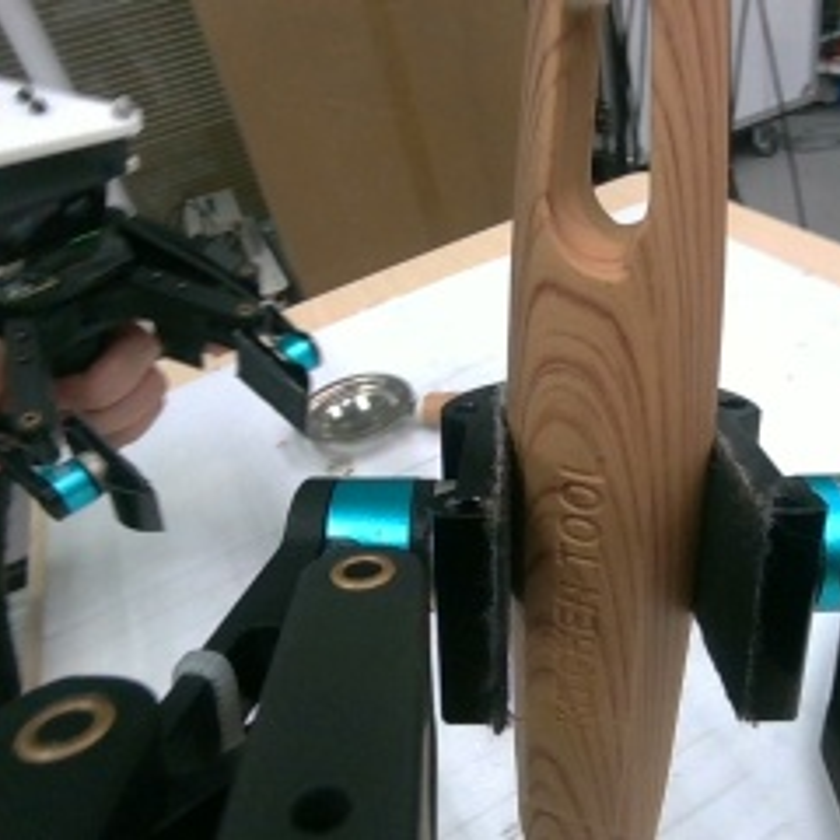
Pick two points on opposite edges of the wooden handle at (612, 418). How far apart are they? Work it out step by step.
Actual size: about 2.3 cm
Opposite edges: (507, 415), (710, 422)
Size in the image = sqrt((710 - 507)^2 + (422 - 415)^2) = 203 px
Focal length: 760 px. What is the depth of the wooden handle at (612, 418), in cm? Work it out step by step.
Depth = focal length * actual size / size in the image = 760 * 2.3 / 203 = 8.6 cm
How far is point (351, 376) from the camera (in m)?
0.498
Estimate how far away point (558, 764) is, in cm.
10.6
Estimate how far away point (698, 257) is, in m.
0.079
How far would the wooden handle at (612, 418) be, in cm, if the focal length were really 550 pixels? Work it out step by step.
Depth = focal length * actual size / size in the image = 550 * 2.3 / 203 = 6.2 cm
